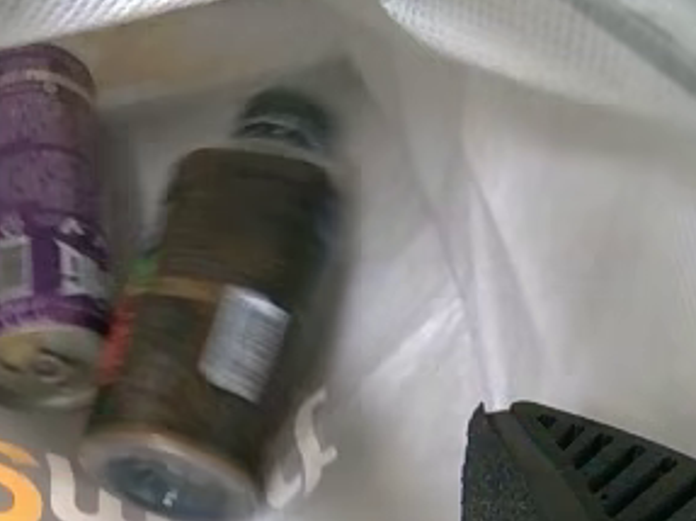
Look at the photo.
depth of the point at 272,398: 29.8 centimetres.
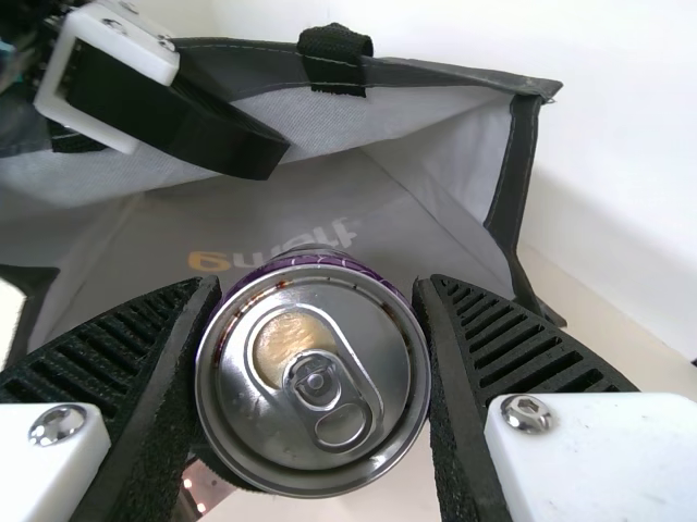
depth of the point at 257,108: 20.1 centimetres.
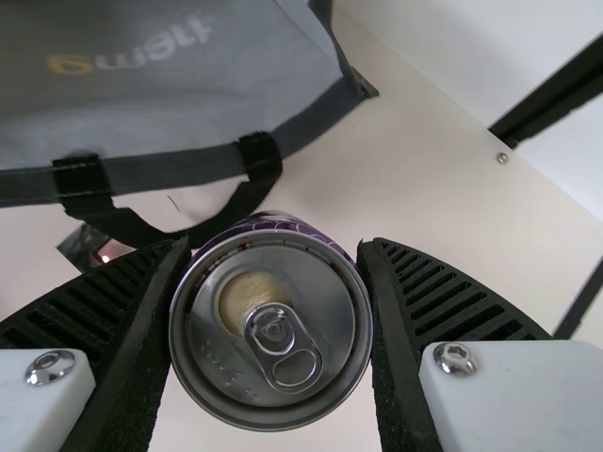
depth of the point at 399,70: 45.3 centimetres.
